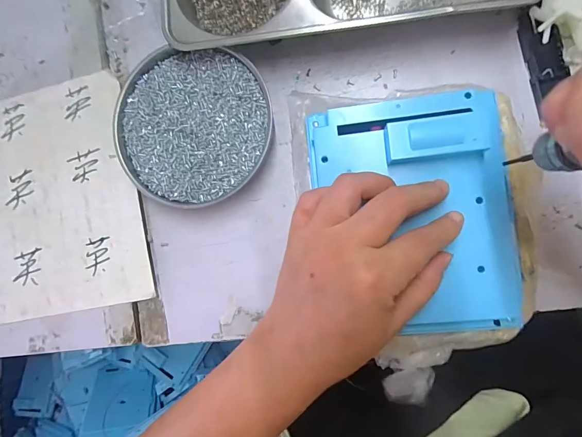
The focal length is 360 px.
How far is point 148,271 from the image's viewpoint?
317 mm

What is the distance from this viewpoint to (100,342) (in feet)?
1.07

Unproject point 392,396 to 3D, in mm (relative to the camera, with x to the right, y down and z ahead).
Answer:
(72, 126, 253)

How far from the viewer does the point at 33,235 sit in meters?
0.34

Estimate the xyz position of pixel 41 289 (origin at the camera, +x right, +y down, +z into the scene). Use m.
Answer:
(-0.238, 0.067, 0.339)

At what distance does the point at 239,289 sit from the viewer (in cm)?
31.5

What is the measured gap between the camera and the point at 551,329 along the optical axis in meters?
0.36

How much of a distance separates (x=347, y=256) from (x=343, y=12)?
215mm

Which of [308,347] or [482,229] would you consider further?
[482,229]

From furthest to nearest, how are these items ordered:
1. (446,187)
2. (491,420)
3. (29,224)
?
(29,224) > (491,420) > (446,187)

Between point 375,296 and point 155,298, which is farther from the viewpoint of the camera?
point 155,298

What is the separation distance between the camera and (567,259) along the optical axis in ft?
0.89

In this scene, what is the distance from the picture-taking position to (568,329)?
356mm

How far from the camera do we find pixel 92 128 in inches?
12.98

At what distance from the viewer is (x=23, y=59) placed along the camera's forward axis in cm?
34.2

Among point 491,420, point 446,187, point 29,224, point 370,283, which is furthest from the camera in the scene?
point 29,224

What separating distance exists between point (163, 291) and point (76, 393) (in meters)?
0.72

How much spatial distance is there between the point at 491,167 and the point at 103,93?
32.9 cm

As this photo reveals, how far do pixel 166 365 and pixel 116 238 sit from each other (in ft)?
1.59

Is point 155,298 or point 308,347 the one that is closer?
point 308,347

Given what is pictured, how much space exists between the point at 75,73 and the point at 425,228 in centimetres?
33.6

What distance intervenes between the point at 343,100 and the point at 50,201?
284mm

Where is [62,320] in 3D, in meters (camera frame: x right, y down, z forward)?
(-0.216, 0.096, 0.336)
